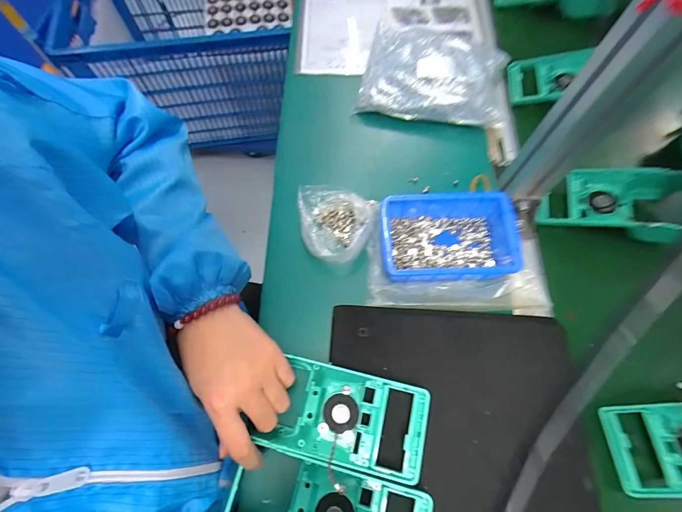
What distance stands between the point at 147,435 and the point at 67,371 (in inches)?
2.75

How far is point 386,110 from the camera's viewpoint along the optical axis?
49.3cm

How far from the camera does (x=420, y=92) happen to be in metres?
0.48

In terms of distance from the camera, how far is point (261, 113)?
3.635 feet

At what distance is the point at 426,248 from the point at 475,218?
74 millimetres

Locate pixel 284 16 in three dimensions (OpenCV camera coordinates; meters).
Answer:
(-0.154, -0.650, 0.924)

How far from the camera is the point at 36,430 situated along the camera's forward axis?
7.67 inches

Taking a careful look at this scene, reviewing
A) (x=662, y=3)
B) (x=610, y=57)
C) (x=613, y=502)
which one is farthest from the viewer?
(x=613, y=502)

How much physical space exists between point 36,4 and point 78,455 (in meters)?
1.20

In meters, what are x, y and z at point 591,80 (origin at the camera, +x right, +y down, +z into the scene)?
(0.211, -0.147, 0.286)

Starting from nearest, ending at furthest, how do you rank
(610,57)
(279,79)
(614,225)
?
1. (610,57)
2. (614,225)
3. (279,79)

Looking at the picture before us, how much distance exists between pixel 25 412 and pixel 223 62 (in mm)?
954

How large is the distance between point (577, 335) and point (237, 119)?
107.3 centimetres

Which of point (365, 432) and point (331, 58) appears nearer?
point (365, 432)

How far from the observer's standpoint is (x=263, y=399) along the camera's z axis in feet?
1.00

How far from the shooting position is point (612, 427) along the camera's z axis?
1.151 ft

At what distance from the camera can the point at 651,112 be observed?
20.16 inches

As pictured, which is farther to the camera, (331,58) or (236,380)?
(331,58)

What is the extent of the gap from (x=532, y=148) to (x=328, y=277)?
0.908 ft

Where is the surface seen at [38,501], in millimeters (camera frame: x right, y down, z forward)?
(-174, 141, 195)

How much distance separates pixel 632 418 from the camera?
0.35m

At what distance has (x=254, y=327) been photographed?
32.2 centimetres

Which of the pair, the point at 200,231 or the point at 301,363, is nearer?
the point at 200,231
